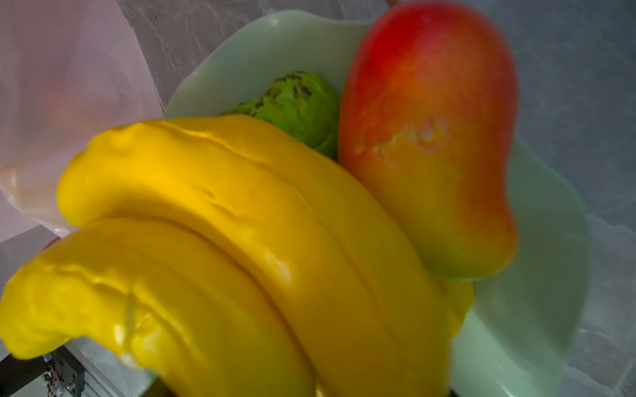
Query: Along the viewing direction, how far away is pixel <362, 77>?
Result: Around 72 millimetres.
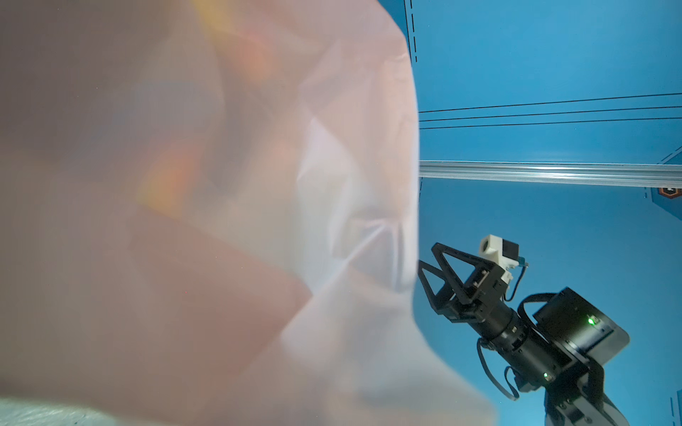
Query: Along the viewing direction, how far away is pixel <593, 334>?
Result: Around 289 millimetres.
